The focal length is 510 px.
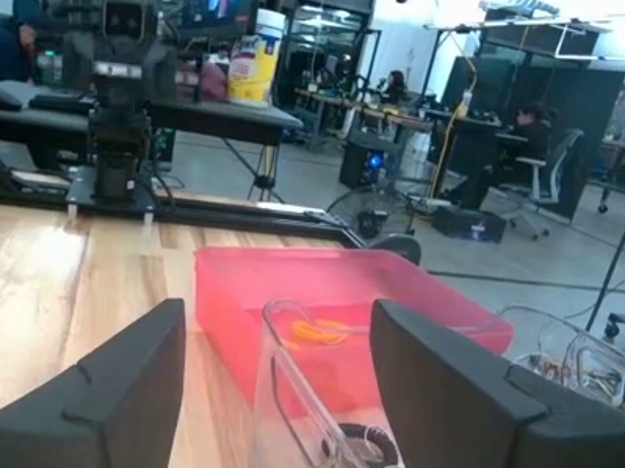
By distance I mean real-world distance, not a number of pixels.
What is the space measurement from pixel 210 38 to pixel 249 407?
96.4 cm

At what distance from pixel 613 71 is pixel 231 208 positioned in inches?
211.47

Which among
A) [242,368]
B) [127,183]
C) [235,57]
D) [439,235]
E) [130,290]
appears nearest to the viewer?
[242,368]

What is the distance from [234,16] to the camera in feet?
3.37

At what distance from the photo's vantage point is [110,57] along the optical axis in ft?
1.72

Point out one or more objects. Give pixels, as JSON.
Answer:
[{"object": "pink bin", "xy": [428, 310]}]

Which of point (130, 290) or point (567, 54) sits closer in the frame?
point (130, 290)

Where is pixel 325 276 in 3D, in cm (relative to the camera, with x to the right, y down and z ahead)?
(1.2, 4.9, 59.2)

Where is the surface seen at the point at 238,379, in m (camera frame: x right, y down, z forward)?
(-0.061, 0.120, 0.414)

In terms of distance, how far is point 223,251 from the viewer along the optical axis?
0.53 metres

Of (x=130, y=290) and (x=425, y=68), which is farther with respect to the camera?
(x=425, y=68)

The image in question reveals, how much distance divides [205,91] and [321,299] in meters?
0.68

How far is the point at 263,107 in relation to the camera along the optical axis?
46.29 inches

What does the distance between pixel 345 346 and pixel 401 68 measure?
5416mm

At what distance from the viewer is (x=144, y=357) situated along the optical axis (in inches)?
2.85

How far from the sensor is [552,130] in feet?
17.01

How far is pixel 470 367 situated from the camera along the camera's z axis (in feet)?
0.26

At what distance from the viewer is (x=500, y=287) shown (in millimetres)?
3543
